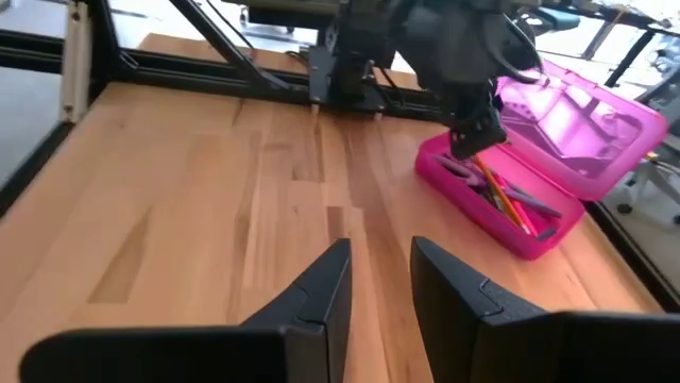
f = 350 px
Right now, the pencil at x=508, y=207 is 40.8 cm from the gripper tips.
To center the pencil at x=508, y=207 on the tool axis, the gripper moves 20.7 cm to the right and 12.4 cm down.
